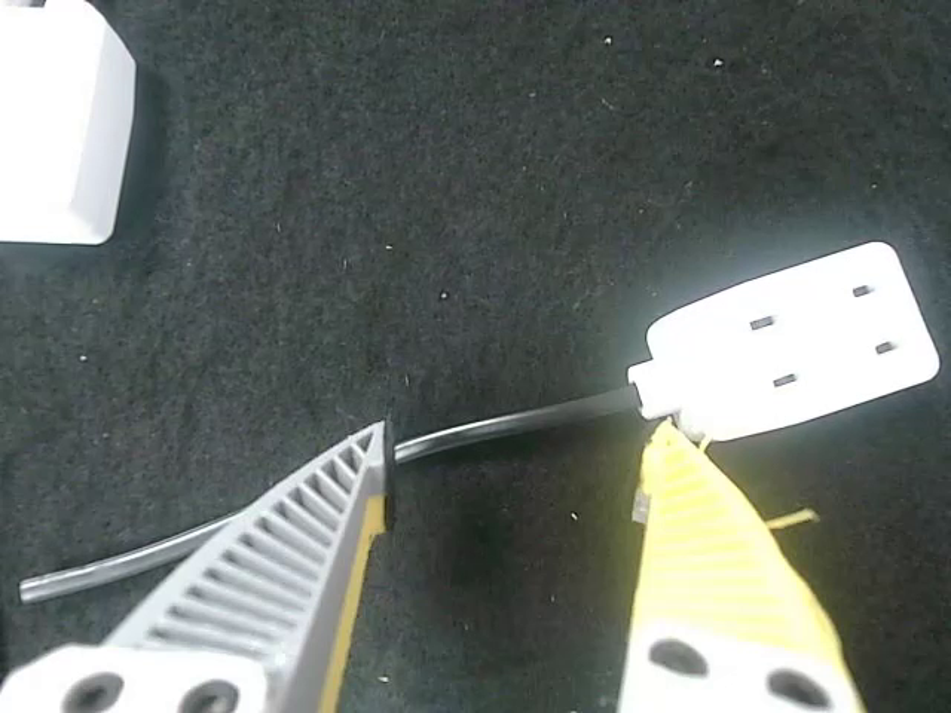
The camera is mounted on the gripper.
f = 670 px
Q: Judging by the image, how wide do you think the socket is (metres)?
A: about 0.030 metres
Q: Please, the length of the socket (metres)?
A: about 0.058 metres
